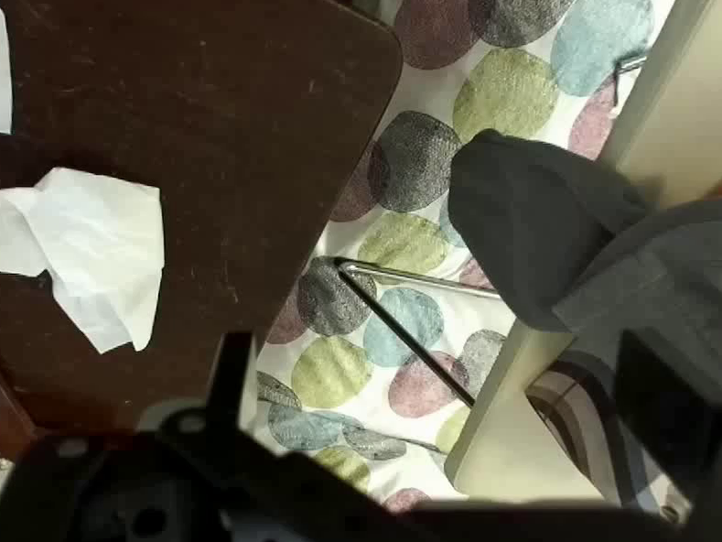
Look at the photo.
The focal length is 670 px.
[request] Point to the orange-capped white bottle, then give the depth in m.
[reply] orange-capped white bottle not found
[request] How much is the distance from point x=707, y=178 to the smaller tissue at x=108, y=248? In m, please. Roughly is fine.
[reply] 0.42 meters
